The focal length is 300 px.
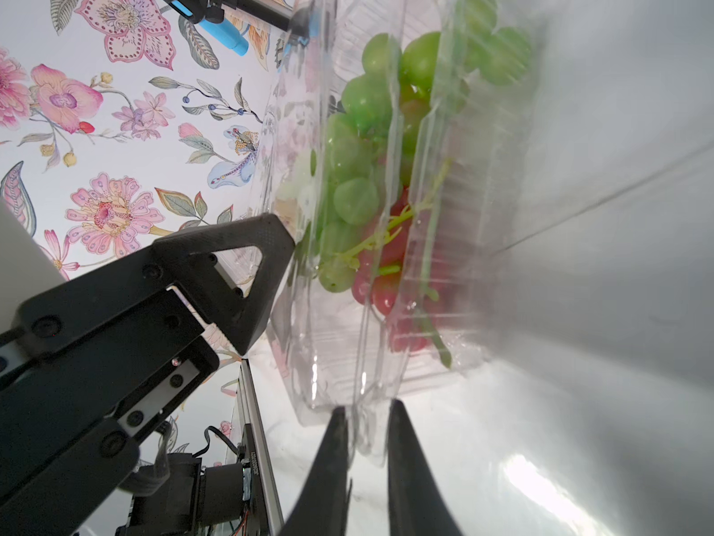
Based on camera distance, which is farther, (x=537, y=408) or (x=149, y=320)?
(x=149, y=320)

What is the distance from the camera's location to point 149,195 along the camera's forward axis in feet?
2.01

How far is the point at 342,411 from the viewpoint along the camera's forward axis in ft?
0.31

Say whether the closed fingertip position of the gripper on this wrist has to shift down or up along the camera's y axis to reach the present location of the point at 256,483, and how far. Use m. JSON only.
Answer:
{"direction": "down", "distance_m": 0.215}

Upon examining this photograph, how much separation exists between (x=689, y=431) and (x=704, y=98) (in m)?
0.07

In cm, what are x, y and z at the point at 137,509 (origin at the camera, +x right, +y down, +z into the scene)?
(-24.5, 25.1, 35.1)

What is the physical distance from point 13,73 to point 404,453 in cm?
80.8

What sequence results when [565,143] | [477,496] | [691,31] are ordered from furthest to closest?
[477,496] → [565,143] → [691,31]

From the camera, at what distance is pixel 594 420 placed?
0.09 meters

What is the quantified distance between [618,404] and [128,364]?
0.17m

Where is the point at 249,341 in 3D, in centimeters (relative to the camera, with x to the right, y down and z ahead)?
(-5.0, 3.2, 14.3)

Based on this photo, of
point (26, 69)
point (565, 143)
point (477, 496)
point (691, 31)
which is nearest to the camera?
point (691, 31)

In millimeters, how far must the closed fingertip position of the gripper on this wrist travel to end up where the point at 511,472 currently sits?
56

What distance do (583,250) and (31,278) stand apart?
19.3 cm

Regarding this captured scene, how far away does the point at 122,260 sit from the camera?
128 mm

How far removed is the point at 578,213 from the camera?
9.1cm

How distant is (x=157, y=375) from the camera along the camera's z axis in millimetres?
136

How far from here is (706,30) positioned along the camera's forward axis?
0.227 feet

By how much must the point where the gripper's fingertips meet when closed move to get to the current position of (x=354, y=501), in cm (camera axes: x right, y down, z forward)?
(-0.4, 9.2, 10.1)

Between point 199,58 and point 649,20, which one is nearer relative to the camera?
point 649,20

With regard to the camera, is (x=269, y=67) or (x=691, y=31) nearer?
(x=691, y=31)

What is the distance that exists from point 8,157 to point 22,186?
48 mm

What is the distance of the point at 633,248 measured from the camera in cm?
7.9

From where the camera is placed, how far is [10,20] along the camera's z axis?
0.49m

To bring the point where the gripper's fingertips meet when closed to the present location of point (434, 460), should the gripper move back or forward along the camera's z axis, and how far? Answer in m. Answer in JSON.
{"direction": "forward", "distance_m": 0.043}

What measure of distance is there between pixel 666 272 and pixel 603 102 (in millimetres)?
50

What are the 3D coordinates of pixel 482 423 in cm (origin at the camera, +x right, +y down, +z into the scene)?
(5.0, 5.7, 11.9)
